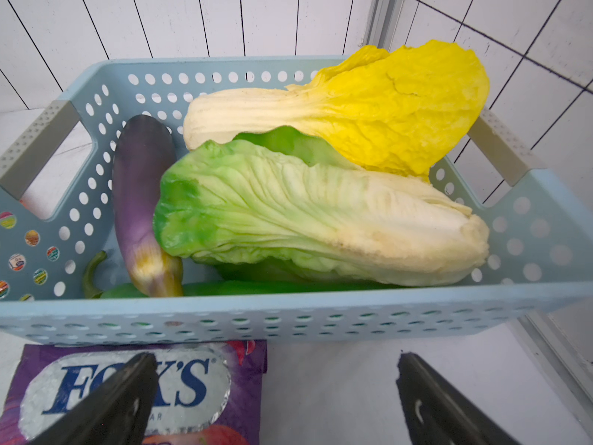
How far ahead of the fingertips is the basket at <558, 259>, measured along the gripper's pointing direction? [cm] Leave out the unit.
4
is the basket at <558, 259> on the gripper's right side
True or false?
True.
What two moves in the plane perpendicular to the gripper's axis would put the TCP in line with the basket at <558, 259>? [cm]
right by 13, up by 2
